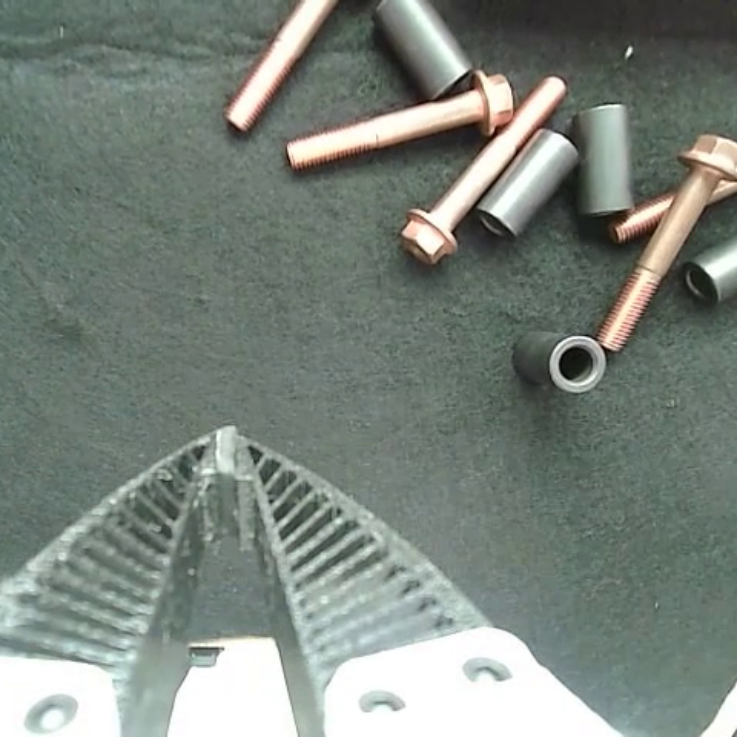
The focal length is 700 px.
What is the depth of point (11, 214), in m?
0.236
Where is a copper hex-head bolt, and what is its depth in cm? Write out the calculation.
Location: (429, 241)
Opposite edges: (414, 256), (534, 87)
Size in the image = √((534 - 414)² + (256 - 87)²) = 207 px
Actual size ≈ 7.0 cm
Depth = focal length × actual size / size in the image = 700 × 7.0 / 207 = 23.7 cm
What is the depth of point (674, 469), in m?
0.250
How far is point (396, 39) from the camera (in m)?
0.228
